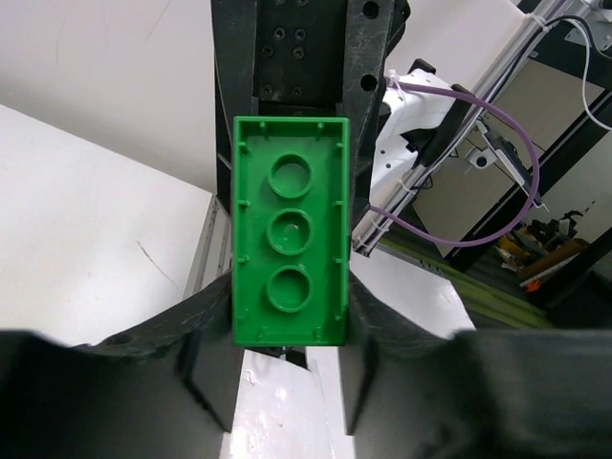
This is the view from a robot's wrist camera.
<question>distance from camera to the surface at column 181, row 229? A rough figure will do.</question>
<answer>Close to 62cm.</answer>
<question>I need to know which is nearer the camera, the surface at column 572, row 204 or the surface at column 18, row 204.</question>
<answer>Looks like the surface at column 18, row 204.</answer>
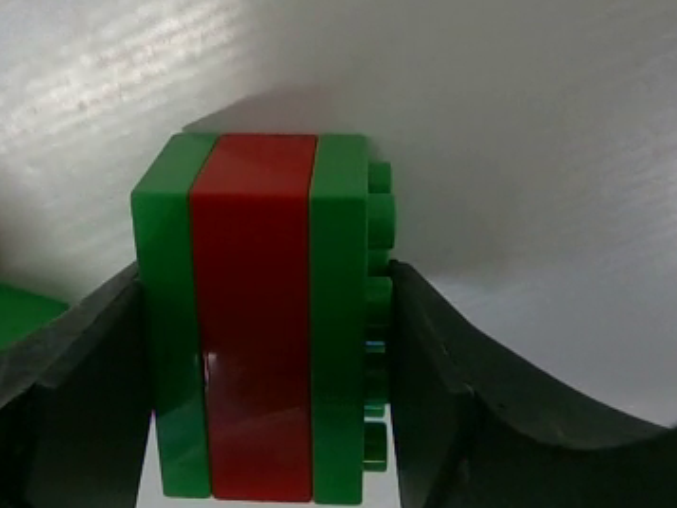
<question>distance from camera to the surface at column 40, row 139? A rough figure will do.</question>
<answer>Close to 15cm.</answer>
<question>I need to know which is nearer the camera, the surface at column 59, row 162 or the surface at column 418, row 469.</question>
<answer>Looks like the surface at column 418, row 469.</answer>
